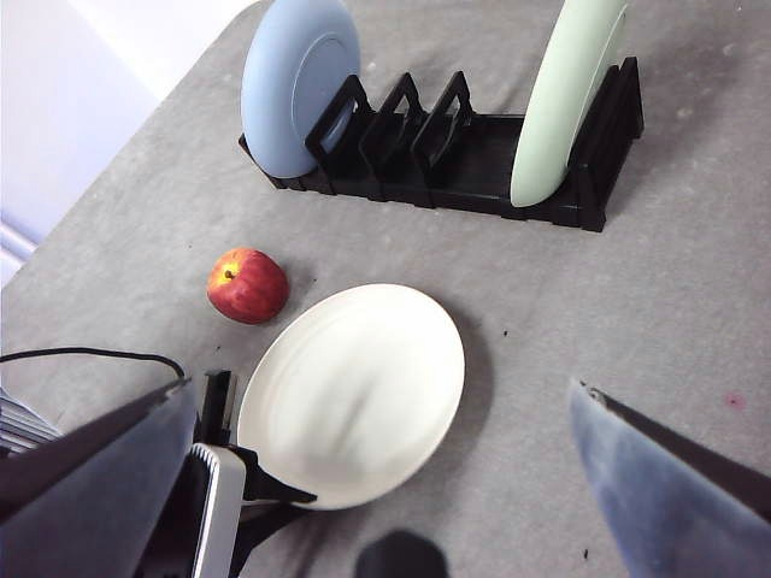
Express the apple's location in a fingertip-centered frame whose axes match the camera (x right, y down, z forward). Units: m. (-0.138, -0.025, 0.374)
